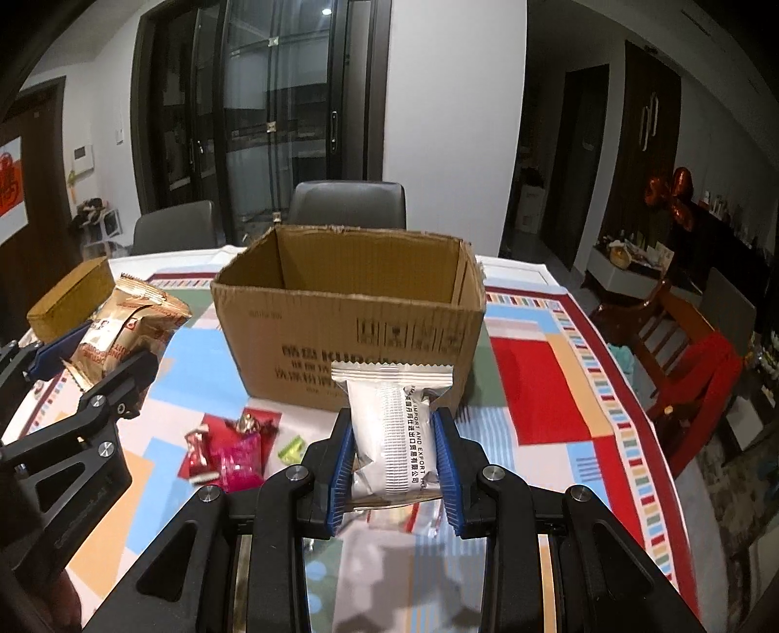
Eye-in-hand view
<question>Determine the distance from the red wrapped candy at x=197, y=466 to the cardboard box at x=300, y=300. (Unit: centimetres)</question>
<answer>About 19.4 centimeters.</answer>
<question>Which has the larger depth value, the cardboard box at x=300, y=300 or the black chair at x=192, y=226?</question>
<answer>The black chair.</answer>
